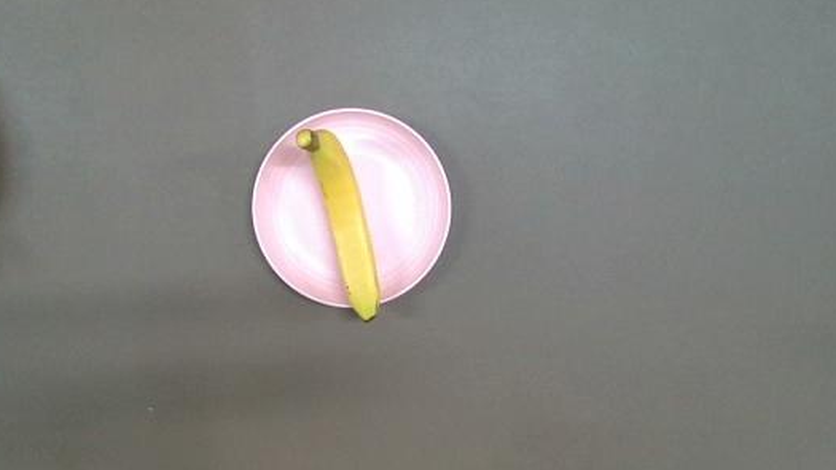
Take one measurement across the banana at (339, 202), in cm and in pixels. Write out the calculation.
Actual span ≈ 18.3 cm
Endpoints: (316, 131), (376, 313)
Apparent span = √((376 - 316)² + (313 - 131)²) = 192 px
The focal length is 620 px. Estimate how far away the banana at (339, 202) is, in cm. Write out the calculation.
Depth = focal length · actual span / apparent span = 620 · 18.3 / 192 = 59.1 cm
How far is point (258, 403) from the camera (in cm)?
67.1
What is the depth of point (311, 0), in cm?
59.3
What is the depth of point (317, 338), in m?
0.66
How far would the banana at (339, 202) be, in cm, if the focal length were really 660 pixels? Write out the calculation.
Depth = focal length · actual span / apparent span = 660 · 18.3 / 192 = 62.9 cm
